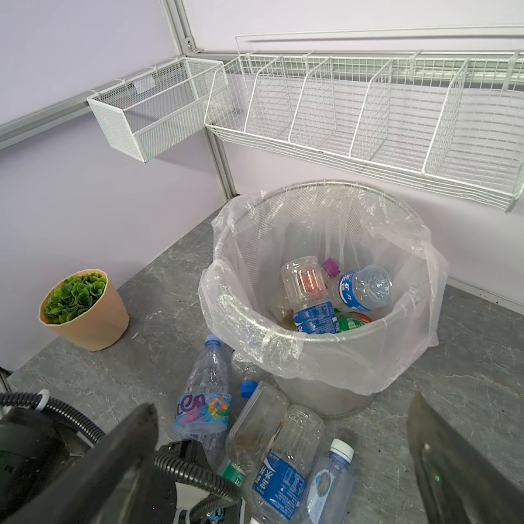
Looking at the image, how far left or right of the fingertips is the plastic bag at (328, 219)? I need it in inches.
right 3.2 inches

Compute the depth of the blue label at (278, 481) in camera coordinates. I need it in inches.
approximately 15.5 inches

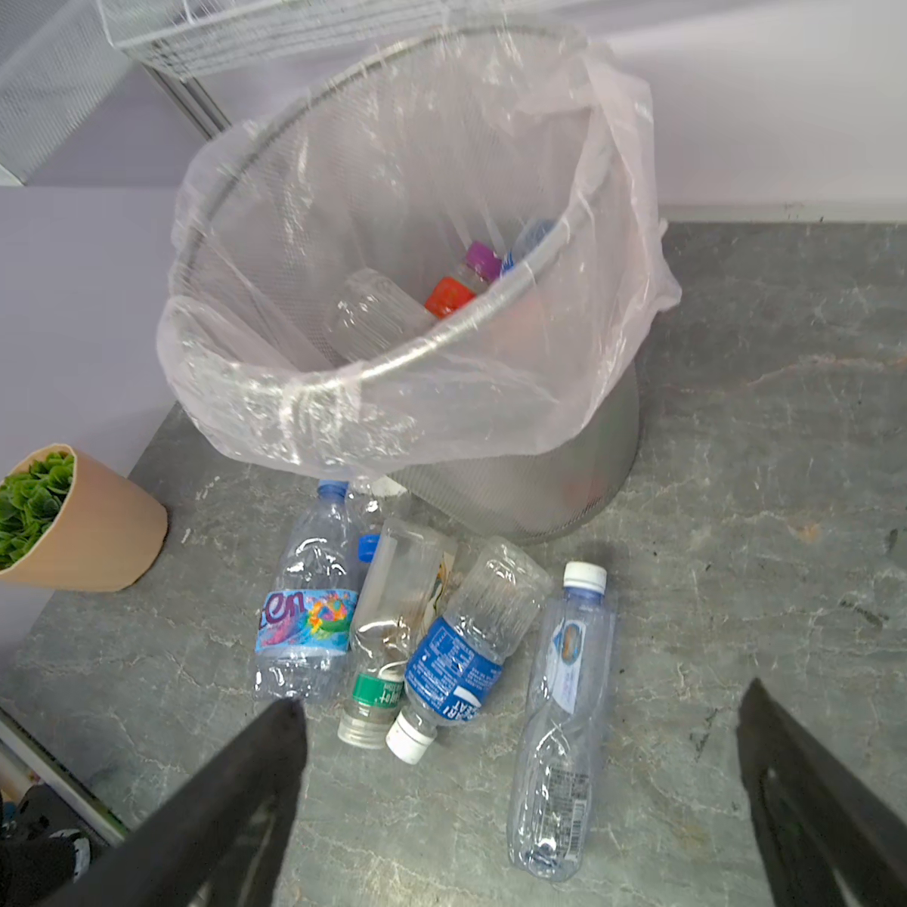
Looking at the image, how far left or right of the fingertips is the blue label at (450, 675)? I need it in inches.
left 1.9 inches

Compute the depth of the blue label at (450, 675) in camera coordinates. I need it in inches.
approximately 14.4 inches

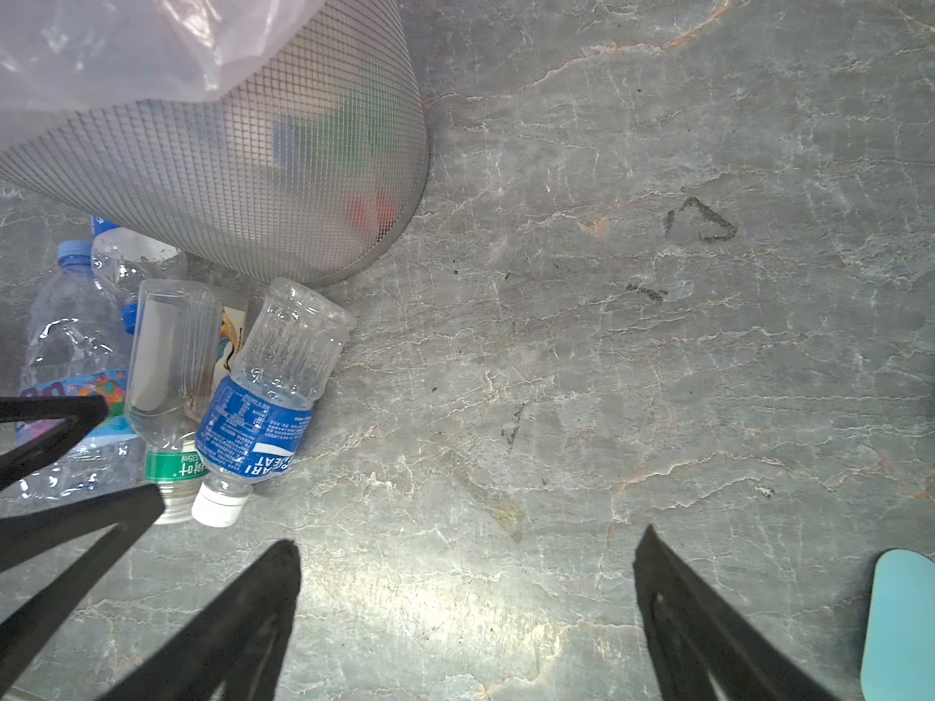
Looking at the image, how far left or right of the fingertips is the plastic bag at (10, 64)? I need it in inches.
left 4.1 inches

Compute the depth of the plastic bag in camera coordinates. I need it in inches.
approximately 3.6 inches

